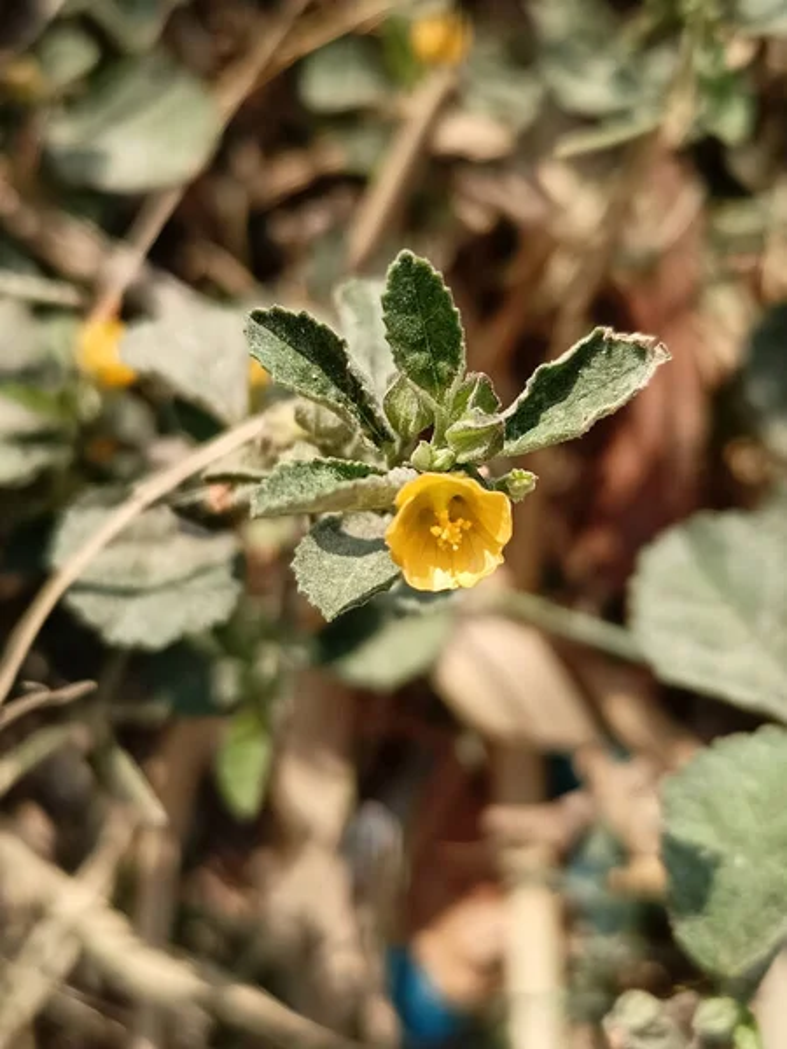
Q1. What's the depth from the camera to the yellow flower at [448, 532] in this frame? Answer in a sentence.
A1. From the lens, the yellow flower at [448, 532] is about 8.0 inches away.

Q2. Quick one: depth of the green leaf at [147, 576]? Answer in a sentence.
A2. The green leaf at [147, 576] lies at roughly 10.1 inches from the camera.

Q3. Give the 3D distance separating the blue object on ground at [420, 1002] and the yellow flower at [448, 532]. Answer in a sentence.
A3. The Euclidean distance from the blue object on ground at [420, 1002] to the yellow flower at [448, 532] measures 7.2 inches.

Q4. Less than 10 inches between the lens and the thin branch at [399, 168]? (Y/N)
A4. N.

